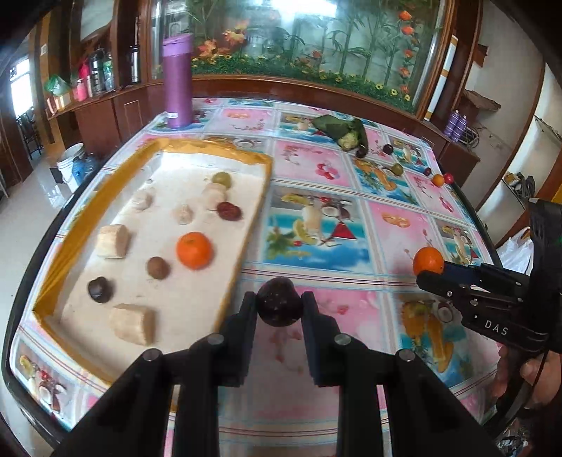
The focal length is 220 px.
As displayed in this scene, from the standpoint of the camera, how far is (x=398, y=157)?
1.472 ft

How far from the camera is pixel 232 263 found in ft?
0.685

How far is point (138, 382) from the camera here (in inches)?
1.88

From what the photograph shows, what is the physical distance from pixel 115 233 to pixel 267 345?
0.181 m

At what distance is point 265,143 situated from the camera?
14.66 inches

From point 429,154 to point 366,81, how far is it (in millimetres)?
897

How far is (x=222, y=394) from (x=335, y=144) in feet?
1.530

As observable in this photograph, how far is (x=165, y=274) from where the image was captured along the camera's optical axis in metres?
0.185

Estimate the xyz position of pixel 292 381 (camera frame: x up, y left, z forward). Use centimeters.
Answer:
(-11.3, -1.2, 14.9)

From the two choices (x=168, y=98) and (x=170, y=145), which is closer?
(x=170, y=145)

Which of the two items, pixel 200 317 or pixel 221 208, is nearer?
pixel 200 317

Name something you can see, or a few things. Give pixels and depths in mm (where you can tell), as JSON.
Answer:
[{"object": "brown fruit", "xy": [158, 268], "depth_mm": 177}, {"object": "dark purple fruit", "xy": [279, 302], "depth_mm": 111}, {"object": "red fruit", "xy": [229, 210], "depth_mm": 233}, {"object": "green fruit", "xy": [222, 178], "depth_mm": 260}, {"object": "purple bottle", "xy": [178, 81], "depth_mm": 317}, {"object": "yellow-rimmed tray", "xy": [246, 232]}]

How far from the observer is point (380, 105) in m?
1.015

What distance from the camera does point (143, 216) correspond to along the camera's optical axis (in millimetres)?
229

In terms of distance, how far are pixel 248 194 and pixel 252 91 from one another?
1112 mm

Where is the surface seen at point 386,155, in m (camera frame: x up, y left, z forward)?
(0.209, -0.261, 0.442)

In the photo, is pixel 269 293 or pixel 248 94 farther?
pixel 248 94

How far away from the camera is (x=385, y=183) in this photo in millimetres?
351
